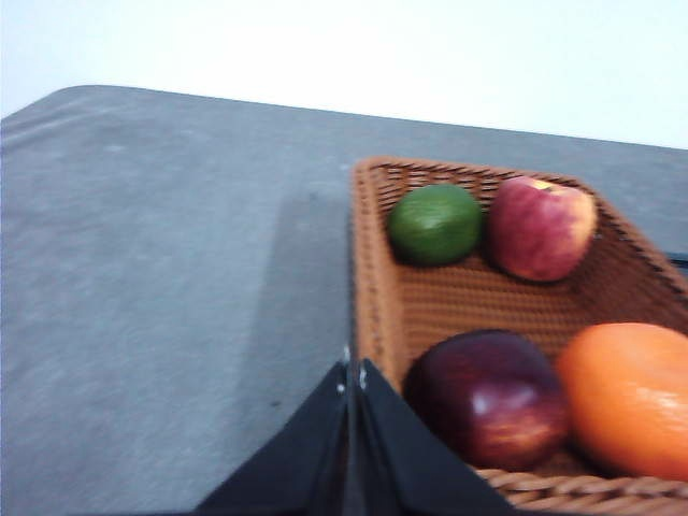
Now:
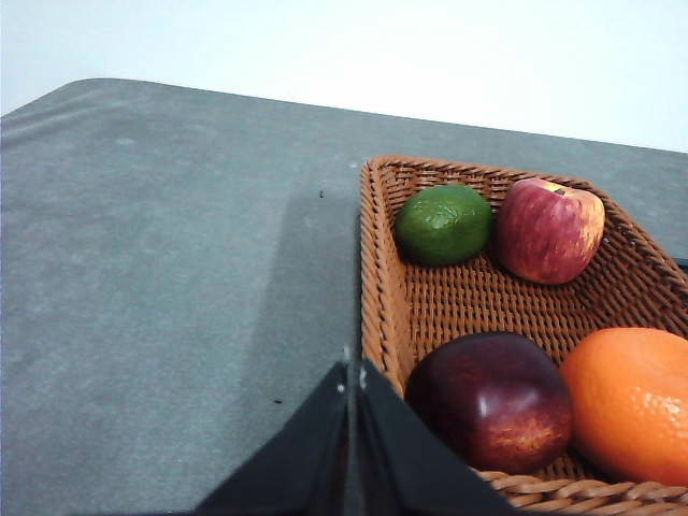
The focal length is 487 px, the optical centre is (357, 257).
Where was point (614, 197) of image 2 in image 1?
[604, 193]
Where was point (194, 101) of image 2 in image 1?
[183, 106]
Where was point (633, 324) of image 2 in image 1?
[627, 319]
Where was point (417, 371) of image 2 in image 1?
[413, 370]
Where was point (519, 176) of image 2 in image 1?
[508, 175]
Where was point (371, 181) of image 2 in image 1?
[361, 182]
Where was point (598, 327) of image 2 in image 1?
[591, 323]
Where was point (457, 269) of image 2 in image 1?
[449, 268]
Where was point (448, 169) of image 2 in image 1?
[438, 169]
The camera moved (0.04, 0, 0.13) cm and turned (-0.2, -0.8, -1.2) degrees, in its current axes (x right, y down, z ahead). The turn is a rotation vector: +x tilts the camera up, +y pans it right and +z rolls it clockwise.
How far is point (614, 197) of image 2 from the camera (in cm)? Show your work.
Same point in image 1: (604, 193)
Lens distortion: small
Corrected for the turn = (604, 193) rotated by (0.2, 0.8, 1.2) degrees = (614, 196)
Disparity in y = 196 − 197 = -1 px, too small to triangulate
Depth ≈ 55.7 cm
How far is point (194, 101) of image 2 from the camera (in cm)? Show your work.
Same point in image 1: (183, 106)
Lens distortion: small
Corrected for the turn = (183, 106) rotated by (0.2, 0.8, 1.2) degrees = (194, 101)
Disparity in x = 194 − 194 = 0 px, too small to triangulate
Depth ≈ 65.4 cm
